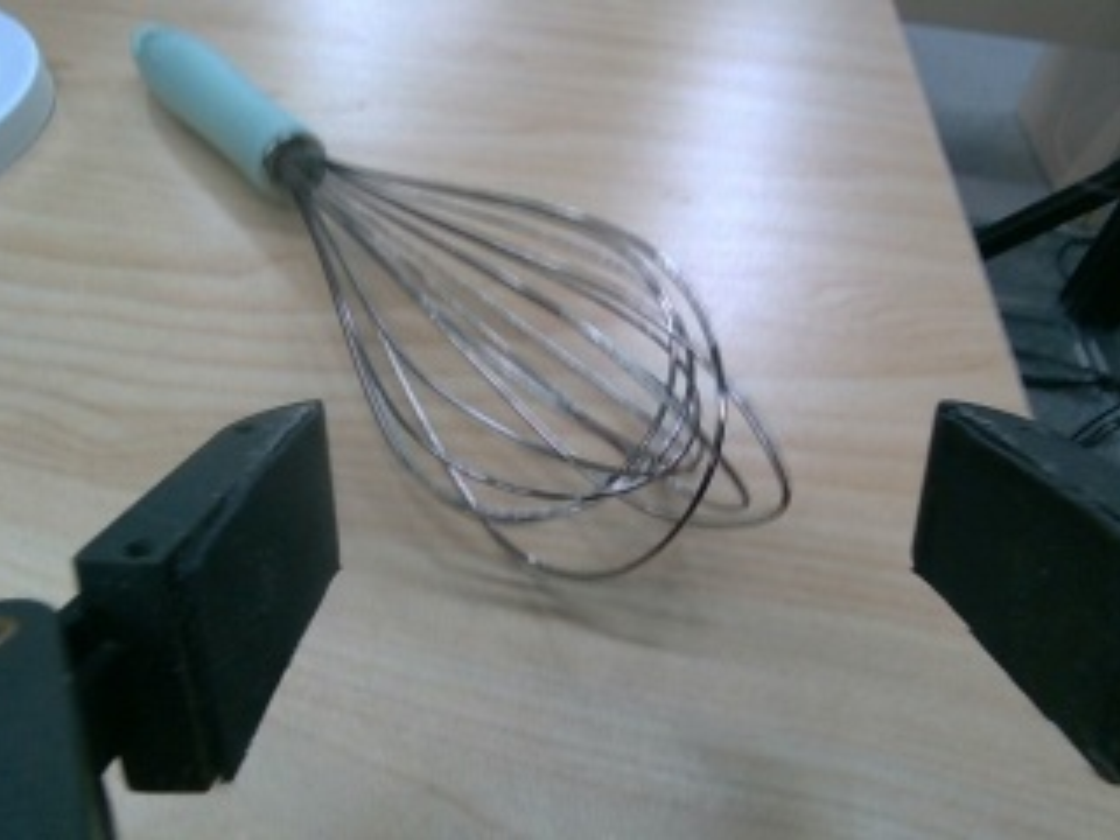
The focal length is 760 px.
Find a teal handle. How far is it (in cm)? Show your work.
Pixel: (194, 78)
Edges: (195, 128), (241, 75)
Size in the image = √((241 - 195)² + (128 - 75)²) = 70 px
Physical size ≈ 2.2 cm
Depth = focal length × physical size / size in the image = 760 × 2.2 / 70 = 23.9 cm
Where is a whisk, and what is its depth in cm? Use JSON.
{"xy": [551, 393], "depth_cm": 17.8}
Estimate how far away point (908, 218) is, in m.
0.247
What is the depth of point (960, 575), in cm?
9.0
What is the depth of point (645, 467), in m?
0.163
